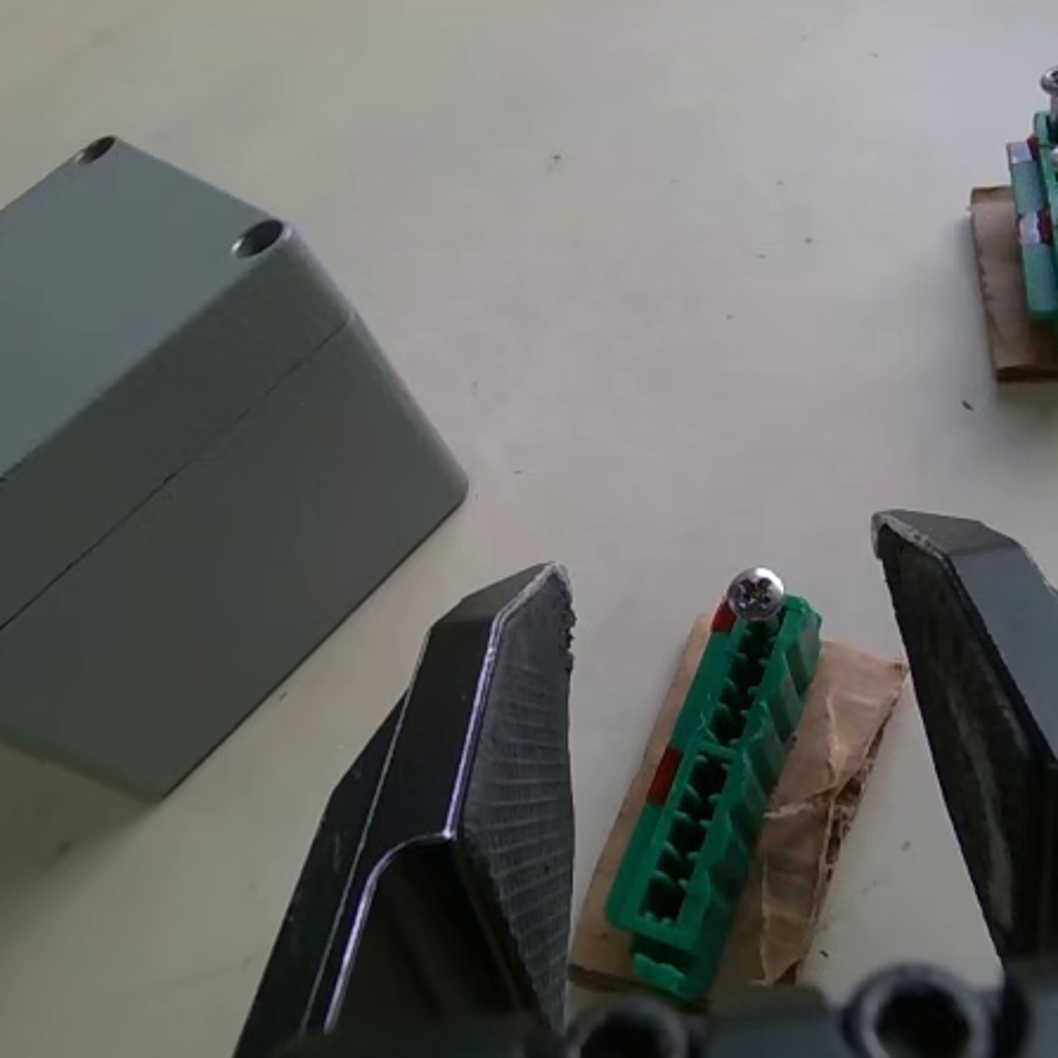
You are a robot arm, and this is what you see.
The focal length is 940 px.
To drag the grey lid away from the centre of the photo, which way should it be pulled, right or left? left
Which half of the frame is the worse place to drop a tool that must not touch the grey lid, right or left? left
